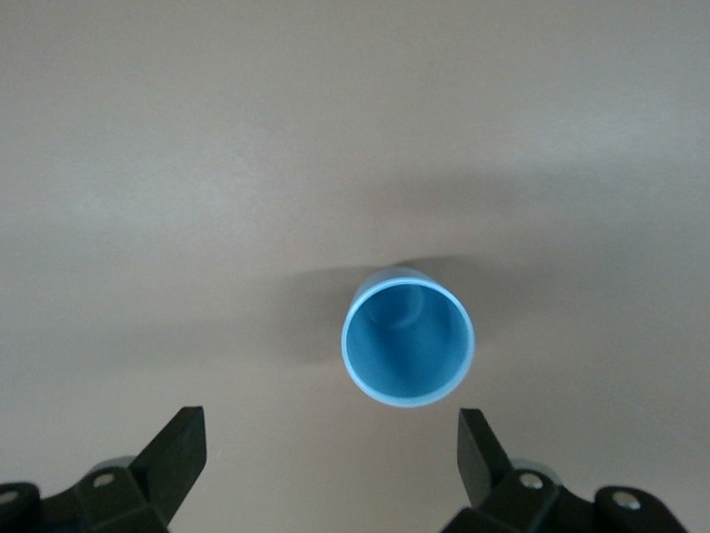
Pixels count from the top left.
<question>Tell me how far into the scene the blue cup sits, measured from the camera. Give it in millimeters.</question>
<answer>332</answer>
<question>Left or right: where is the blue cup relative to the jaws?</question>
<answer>right</answer>
